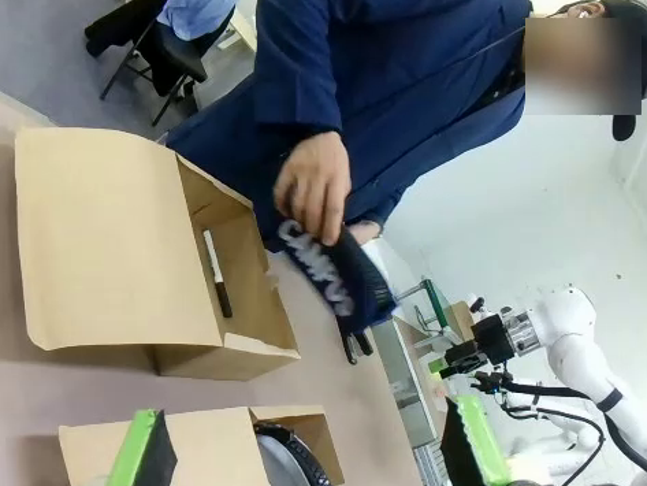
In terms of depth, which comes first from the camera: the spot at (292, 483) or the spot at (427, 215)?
the spot at (292, 483)
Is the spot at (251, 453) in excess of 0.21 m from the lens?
yep
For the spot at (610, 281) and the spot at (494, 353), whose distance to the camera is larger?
the spot at (610, 281)
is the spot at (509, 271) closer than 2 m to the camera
nope
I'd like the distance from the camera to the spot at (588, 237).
3.3 m
